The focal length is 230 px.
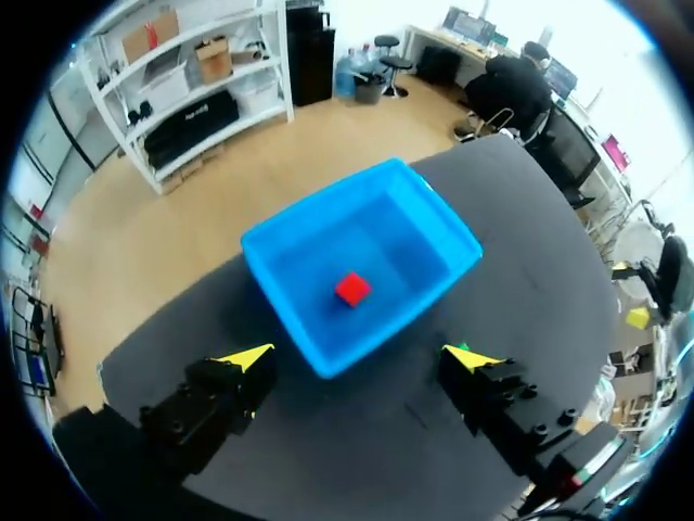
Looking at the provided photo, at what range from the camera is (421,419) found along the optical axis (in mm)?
234

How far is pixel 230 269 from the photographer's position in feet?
0.917

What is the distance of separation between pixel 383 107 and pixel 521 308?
6.135 feet

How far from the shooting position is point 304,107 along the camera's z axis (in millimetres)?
1474

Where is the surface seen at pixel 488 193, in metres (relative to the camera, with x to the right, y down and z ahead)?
(0.253, -0.139, 0.374)

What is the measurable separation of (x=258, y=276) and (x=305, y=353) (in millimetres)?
85

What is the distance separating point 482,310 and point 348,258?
0.673ft

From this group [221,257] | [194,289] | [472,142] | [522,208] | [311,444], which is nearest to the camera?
[311,444]

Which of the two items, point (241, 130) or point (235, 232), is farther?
point (241, 130)

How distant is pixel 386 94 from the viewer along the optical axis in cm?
166.7

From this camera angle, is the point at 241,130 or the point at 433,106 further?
the point at 433,106

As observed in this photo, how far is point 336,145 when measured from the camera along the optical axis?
1324 mm

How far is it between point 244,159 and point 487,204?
1.418 meters

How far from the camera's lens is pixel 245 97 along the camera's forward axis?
103.5cm

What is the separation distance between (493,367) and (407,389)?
8.61 inches

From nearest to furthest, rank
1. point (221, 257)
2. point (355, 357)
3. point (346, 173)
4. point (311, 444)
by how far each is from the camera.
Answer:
point (355, 357), point (311, 444), point (221, 257), point (346, 173)

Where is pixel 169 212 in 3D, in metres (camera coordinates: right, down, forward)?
(-1.188, -0.338, 1.054)

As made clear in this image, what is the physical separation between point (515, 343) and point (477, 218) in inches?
8.52

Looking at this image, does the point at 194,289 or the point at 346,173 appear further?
the point at 346,173

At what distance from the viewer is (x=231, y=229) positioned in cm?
105.5

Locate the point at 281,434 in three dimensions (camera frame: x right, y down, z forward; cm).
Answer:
(-9.4, 20.8, 21.3)

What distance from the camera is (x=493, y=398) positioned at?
50 mm

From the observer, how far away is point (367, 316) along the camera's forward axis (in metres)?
0.272
